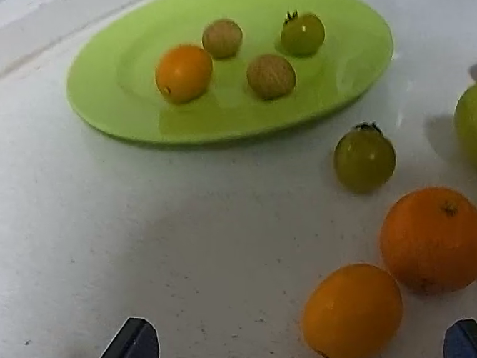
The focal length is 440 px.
Side to side, the width of the green tomato at (303, 33) is about 3 cm.
Relative to the camera, the green plate at (135, 122) sits at a depth of 22 cm.
